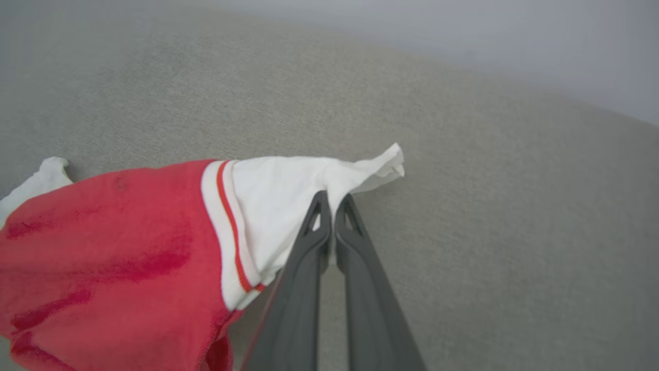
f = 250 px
The surface at x=483, y=284 and the surface at x=494, y=124: which of them is farther from the lens?

surface at x=494, y=124

distance from the surface at x=473, y=122 to the surface at x=151, y=96? Report lengths in meters. Number only.

0.350

Estimate depth: the surface at x=547, y=227. Report lengths in meters. Number only.

0.210

The surface at x=473, y=122 is how far from the camera? Report lengths in meters. Number only.

0.256

In this picture, how far from the camera is the surface at x=151, y=96? Report lengths in meters. Number only.

0.276

Give the depth of the surface at x=548, y=20 relative to the camera. Report lengths in meters. Number only.

0.342

How far back from the lens is the surface at x=347, y=69? Report lengths in meters. Number only.

0.291

Could you tell me how far apart the surface at x=483, y=284 and the surface at x=547, y=227 really are? Report lengths in meters. Number only.

0.081

